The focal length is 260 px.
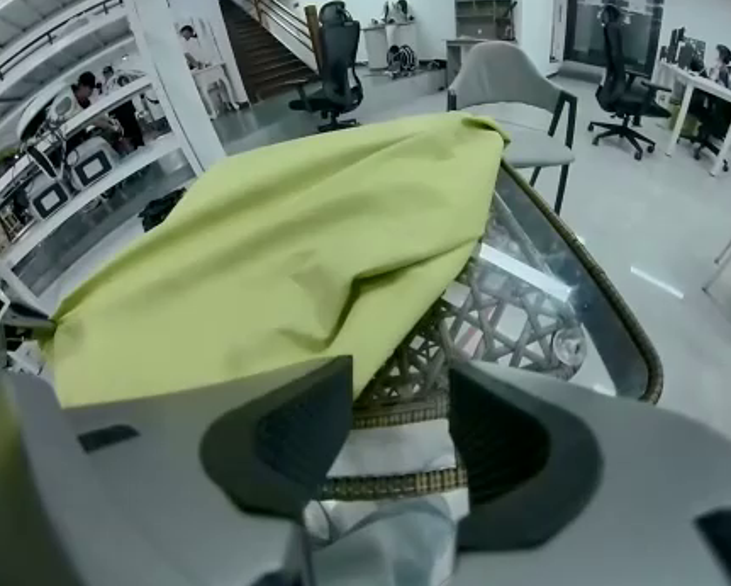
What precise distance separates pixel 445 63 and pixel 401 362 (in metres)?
4.37

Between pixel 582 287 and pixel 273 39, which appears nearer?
pixel 582 287

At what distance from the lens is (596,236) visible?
3.090 feet

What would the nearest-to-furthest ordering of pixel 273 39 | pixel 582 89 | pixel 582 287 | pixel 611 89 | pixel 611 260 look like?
pixel 582 287 → pixel 611 260 → pixel 611 89 → pixel 582 89 → pixel 273 39

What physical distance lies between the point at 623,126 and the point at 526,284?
2.60m

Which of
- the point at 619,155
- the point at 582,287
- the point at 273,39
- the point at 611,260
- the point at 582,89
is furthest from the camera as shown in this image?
the point at 273,39

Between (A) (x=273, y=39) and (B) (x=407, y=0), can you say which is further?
(A) (x=273, y=39)

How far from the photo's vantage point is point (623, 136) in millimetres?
1375

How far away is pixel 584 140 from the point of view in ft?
4.79

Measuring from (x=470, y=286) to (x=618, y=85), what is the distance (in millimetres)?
2369

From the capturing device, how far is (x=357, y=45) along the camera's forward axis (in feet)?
4.92

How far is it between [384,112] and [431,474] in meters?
3.21

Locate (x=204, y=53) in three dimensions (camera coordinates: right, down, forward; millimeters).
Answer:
(-2504, -3262, 2422)

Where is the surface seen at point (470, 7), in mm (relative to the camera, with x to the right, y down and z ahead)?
(1306, -3700, 1899)

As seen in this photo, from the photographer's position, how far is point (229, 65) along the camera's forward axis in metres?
2.58

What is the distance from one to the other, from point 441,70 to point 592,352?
4180mm

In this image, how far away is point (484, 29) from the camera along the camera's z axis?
6.652ft

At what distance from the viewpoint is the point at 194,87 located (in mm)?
1322

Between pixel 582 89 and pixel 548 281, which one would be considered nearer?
pixel 548 281

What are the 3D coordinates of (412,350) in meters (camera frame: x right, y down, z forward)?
(0.039, 0.049, 0.213)

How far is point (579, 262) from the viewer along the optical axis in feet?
0.67

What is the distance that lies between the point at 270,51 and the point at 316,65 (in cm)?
104.5

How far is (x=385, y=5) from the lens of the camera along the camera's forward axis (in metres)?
2.44
